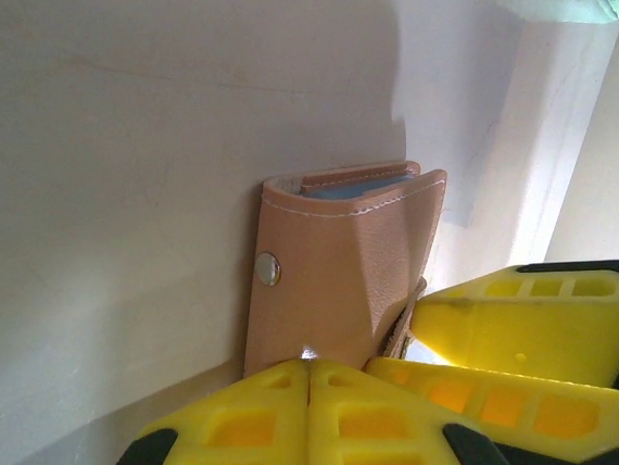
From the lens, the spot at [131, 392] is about 8 centimeters away.
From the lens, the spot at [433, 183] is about 12 centimeters away.
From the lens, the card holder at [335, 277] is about 9 centimeters away.
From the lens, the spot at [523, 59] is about 21 centimeters away.
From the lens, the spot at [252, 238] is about 9 centimeters away.
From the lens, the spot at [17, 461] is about 6 centimeters away.
